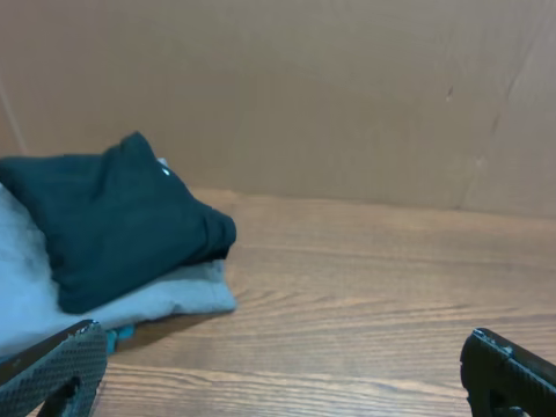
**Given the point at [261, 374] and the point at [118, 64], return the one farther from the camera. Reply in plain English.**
Probably the point at [118, 64].

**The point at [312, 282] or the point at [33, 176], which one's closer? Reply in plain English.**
It looks like the point at [33, 176] is nearer.

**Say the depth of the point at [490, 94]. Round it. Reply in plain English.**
Maybe 60 centimeters.

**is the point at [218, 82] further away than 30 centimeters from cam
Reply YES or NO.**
YES

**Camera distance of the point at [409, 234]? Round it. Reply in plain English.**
It's about 64 centimeters away.

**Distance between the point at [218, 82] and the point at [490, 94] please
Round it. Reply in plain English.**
Approximately 44 centimeters.

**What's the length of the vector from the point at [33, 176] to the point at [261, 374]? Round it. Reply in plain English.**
~32 centimeters

